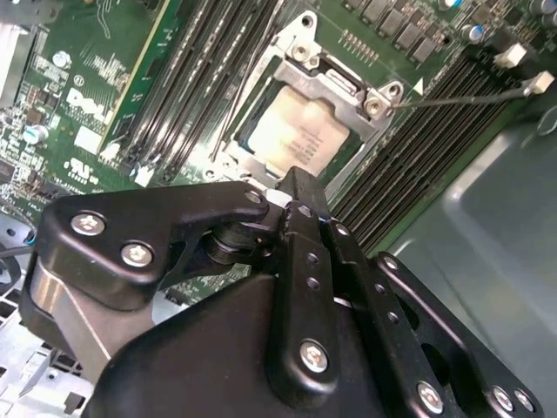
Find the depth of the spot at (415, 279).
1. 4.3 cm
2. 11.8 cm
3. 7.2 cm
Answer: 2. 11.8 cm
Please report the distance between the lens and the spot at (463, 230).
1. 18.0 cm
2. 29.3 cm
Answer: 1. 18.0 cm
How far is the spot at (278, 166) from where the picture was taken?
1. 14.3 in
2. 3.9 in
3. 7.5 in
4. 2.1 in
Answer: 3. 7.5 in
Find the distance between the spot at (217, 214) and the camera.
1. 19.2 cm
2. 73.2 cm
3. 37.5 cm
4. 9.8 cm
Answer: 4. 9.8 cm
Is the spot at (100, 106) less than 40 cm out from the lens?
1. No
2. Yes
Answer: 2. Yes
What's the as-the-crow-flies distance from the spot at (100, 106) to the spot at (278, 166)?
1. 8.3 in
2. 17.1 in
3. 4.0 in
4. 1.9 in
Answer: 3. 4.0 in
